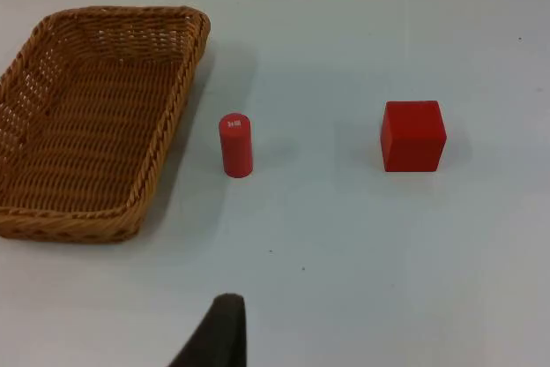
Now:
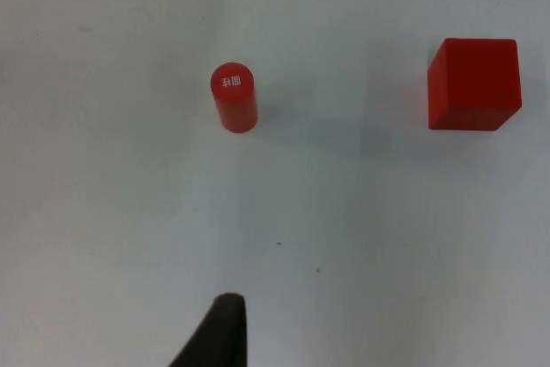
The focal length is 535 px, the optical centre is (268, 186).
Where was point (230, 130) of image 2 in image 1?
[232, 175]
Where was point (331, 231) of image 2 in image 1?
[313, 241]
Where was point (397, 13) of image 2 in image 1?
[354, 105]
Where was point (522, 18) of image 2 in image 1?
[445, 105]
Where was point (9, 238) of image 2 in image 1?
[48, 253]
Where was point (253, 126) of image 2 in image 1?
[249, 173]
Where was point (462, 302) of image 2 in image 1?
[424, 288]
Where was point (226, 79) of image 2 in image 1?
[230, 122]
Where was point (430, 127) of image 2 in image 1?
[385, 171]
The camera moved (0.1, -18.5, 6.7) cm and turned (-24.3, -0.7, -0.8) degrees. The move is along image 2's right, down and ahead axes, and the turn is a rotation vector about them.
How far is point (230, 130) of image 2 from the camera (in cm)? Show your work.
In image 1: (232, 175)
Lens distortion: small
Without the rotation = (232, 175) rotated by (24.3, 0.7, 0.8) degrees = (237, -69)
Shift in y = -69 - 130 = -199 px
Pixels from centre = -69 - 186 = -255 px
Depth = (focal length * move down - pixels from centre * move ahead) / shift = (535 * (-18.5) - (-255) * 6.7) / (-199) = (-9897.5 - (-1708.5)) / (-199) = -8189 / (-199) = 41.2 cm
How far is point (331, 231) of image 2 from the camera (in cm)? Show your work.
In image 1: (313, 241)
Lens distortion: small
Without the rotation = (313, 241) rotated by (24.3, 0.7, 0.8) degrees = (323, 8)
Shift in y = 8 - 231 = -223 px
Pixels from centre = 8 - 186 = -178 px
Depth = (focal length * move down - pixels from centre * move ahead) / shift = (535 * (-18.5) - (-178) * 6.7) / (-223) = (-9897.5 - (-1192.6)) / (-223) = -8704.9 / (-223) = 39.0 cm
